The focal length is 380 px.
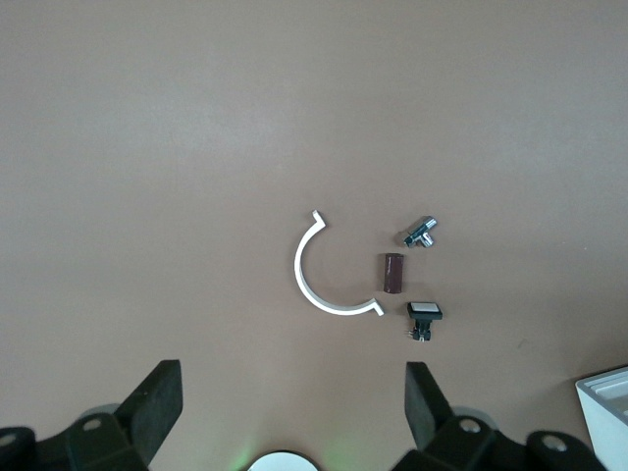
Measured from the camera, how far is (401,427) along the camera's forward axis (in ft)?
2.201

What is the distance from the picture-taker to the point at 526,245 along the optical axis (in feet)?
1.991

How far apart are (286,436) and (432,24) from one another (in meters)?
0.723

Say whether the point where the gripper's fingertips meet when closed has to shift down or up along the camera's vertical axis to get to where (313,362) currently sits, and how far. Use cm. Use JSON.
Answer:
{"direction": "down", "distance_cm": 15.0}

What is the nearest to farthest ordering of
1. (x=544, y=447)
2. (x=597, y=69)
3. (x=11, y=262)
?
(x=544, y=447), (x=597, y=69), (x=11, y=262)

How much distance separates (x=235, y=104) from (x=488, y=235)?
1.479ft

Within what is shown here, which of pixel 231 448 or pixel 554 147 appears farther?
pixel 231 448

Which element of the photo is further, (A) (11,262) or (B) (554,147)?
(A) (11,262)

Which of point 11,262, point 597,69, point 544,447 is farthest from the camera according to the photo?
point 11,262

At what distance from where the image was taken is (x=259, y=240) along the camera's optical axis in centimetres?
62.6

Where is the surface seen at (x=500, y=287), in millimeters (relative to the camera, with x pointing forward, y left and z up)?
(620, -301, -79)

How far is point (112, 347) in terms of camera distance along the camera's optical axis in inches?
26.42

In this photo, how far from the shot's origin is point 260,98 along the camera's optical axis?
23.15 inches

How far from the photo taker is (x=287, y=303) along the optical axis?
2.106 ft

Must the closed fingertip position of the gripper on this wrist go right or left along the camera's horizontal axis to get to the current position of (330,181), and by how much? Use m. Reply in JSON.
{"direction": "right", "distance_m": 0.031}

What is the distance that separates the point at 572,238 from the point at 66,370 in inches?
35.36

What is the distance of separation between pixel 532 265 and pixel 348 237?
300 millimetres

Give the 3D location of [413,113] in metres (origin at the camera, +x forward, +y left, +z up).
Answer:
(0.581, -0.148, 0.194)

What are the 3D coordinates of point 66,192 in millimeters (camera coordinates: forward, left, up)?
(628, 418, 78)

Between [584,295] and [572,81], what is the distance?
336 mm

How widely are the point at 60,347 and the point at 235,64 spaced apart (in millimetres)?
579

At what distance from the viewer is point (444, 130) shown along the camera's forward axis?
0.583 m

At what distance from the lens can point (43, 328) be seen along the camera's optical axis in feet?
2.200

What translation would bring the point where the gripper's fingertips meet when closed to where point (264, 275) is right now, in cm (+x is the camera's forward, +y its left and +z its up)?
(47.1, 7.7, 0.3)

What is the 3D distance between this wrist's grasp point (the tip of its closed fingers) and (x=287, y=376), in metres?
0.532

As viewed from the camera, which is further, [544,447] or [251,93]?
[251,93]

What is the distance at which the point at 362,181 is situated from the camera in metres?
0.602
